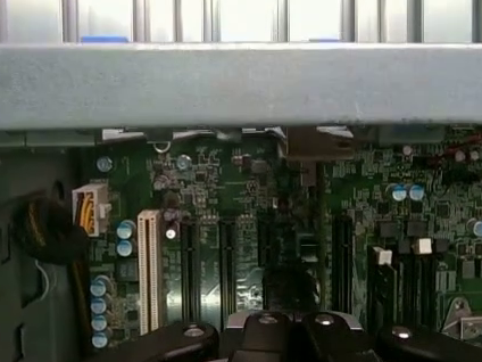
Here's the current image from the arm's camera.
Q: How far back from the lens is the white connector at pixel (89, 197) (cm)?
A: 21.3
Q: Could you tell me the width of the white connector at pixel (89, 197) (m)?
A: 0.018
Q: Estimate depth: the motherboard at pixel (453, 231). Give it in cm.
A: 24.8
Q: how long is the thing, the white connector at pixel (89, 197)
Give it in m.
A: 0.025
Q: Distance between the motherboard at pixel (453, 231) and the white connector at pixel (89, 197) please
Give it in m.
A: 0.193
